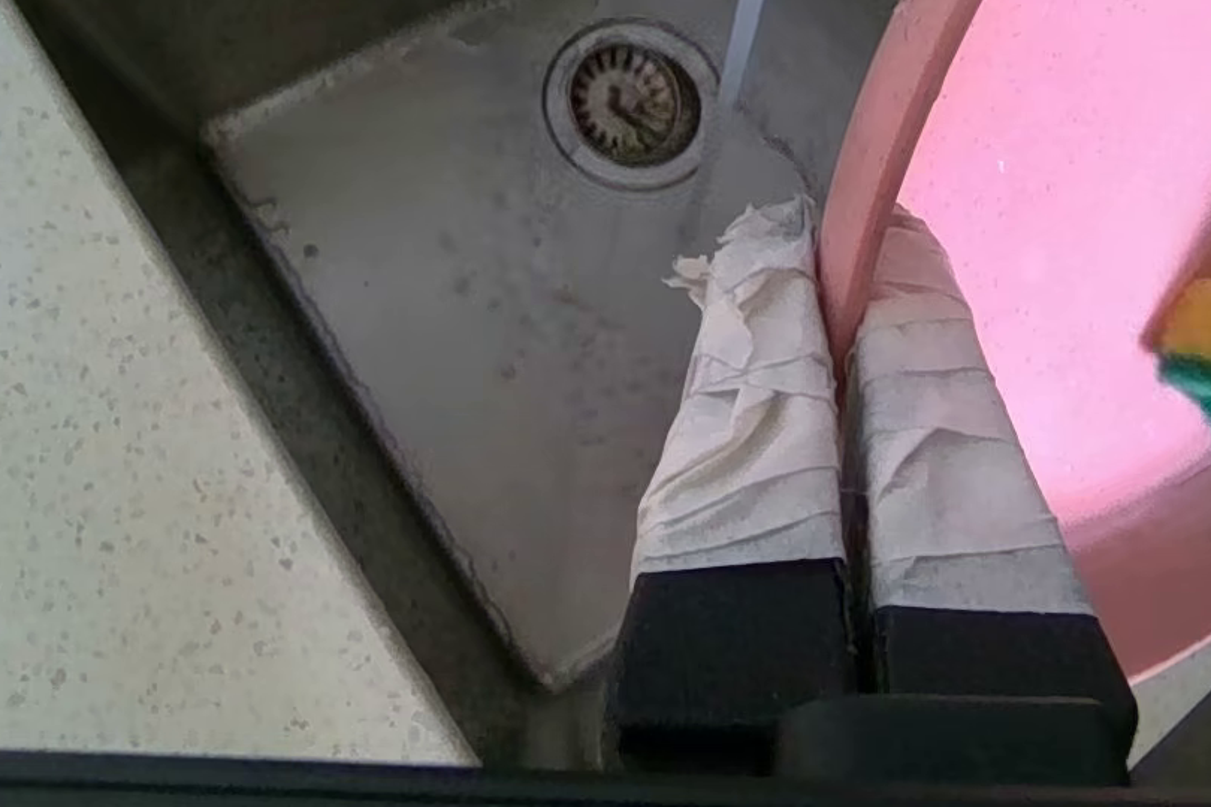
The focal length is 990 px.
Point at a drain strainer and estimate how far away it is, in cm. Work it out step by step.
Position in the image: (633, 79)
Edge pixels: (546, 88), (702, 119)
Size in pixels = sqrt((702 - 546)^2 + (119 - 88)^2) = 159 px
Physical size: about 9.7 cm
Depth = focal length * physical size / size in pixels = 990 * 9.7 / 159 = 60.4 cm
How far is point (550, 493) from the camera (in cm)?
52.5
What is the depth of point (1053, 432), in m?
0.177
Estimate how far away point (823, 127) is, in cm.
63.6
